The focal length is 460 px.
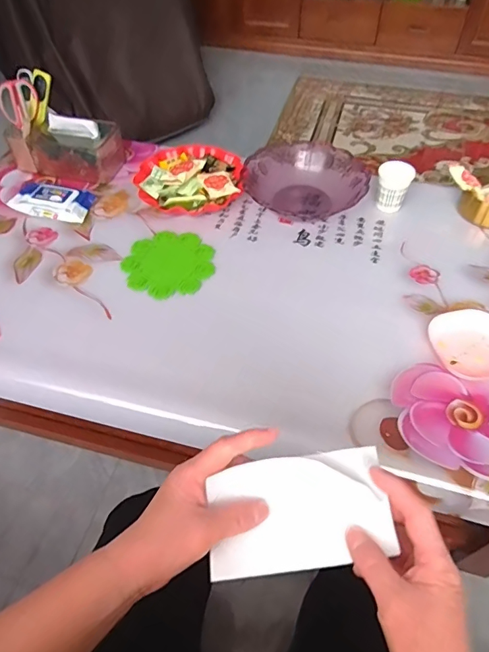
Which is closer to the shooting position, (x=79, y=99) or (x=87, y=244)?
(x=87, y=244)

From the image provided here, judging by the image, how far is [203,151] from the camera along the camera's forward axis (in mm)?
1038

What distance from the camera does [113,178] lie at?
1.04 meters

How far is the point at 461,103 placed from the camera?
2.14 meters

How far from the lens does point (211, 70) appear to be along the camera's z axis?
7.563ft

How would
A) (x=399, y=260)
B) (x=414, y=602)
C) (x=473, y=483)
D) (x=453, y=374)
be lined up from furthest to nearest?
1. (x=399, y=260)
2. (x=453, y=374)
3. (x=473, y=483)
4. (x=414, y=602)

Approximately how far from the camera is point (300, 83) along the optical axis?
2212 mm

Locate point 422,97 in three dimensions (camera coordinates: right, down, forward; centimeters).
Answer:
(85.3, -109.7, 219.4)

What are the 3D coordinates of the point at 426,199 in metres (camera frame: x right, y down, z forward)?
(0.416, -0.290, 1.044)

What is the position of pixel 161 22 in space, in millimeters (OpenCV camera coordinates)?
(-310, -1129, 1700)

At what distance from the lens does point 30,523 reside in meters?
1.00

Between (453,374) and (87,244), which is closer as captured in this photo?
(453,374)

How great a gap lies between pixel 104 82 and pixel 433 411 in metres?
1.61

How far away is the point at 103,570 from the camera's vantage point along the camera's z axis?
31.7 centimetres

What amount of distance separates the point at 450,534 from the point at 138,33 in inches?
73.20

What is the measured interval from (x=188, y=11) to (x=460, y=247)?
1.50 metres

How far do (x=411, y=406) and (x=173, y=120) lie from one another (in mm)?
1549

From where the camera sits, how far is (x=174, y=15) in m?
1.71

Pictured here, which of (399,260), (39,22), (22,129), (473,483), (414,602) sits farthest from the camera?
(39,22)

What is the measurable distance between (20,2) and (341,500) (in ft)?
6.45

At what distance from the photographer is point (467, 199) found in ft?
3.06

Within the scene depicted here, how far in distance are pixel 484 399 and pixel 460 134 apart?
1.67 m
